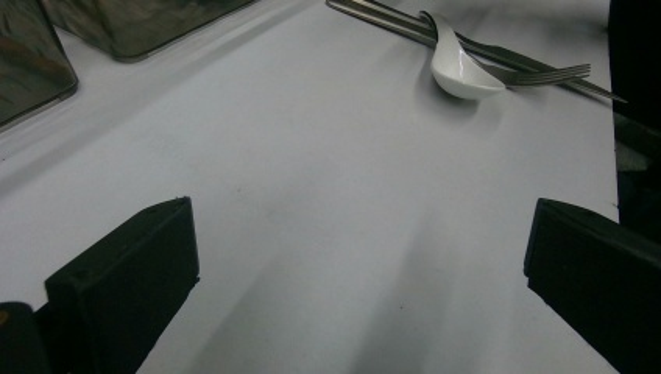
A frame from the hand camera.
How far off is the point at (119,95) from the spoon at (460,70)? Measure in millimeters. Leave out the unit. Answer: 198
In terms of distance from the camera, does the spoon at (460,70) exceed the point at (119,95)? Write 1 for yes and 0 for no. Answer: 1
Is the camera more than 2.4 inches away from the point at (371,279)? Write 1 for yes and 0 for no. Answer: 1
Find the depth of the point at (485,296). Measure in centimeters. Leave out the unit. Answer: 13.5
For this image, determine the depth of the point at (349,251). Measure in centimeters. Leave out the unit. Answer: 13.7
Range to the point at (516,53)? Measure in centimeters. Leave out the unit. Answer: 25.2
